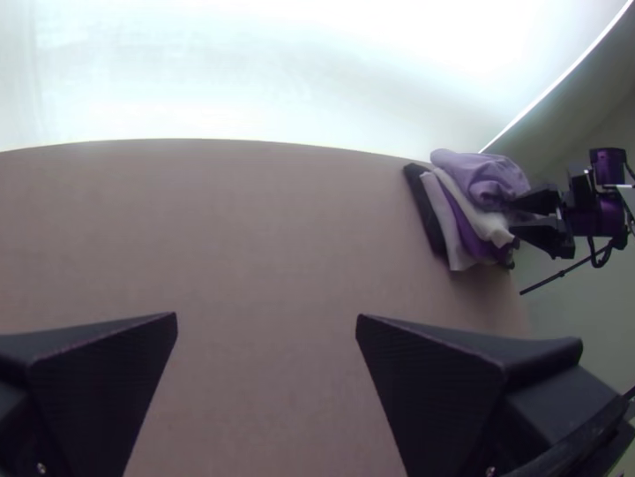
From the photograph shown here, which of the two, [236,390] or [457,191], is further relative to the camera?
[457,191]

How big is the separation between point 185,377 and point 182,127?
410 millimetres

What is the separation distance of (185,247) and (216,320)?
0.080 m

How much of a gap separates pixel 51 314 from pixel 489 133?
3.846ft

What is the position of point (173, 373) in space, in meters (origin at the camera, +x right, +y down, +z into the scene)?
(-0.122, 0.119, 0.225)

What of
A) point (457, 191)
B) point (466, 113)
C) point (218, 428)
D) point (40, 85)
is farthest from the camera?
point (466, 113)

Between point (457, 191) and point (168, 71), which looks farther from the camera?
point (457, 191)

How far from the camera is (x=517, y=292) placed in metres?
0.641

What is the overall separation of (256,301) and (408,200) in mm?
344

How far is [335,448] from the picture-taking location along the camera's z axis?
0.266 meters

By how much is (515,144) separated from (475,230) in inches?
28.14

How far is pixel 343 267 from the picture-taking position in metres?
0.377

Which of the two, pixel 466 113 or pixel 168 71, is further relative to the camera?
pixel 466 113

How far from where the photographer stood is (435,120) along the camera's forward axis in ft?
2.376

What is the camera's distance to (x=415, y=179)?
534mm

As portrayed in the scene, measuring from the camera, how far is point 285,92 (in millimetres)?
487

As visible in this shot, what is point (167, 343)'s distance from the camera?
3.55 inches

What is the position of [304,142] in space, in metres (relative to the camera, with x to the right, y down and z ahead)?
(-0.023, -0.204, 0.629)

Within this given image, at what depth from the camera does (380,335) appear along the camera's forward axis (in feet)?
0.307

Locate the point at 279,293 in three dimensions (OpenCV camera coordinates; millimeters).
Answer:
(-40, 58, 315)

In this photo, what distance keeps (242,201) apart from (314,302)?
5.57 inches

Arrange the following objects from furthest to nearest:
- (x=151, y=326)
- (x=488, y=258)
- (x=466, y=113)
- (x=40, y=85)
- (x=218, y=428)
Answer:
1. (x=466, y=113)
2. (x=488, y=258)
3. (x=40, y=85)
4. (x=218, y=428)
5. (x=151, y=326)

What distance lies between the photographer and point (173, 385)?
0.721 feet
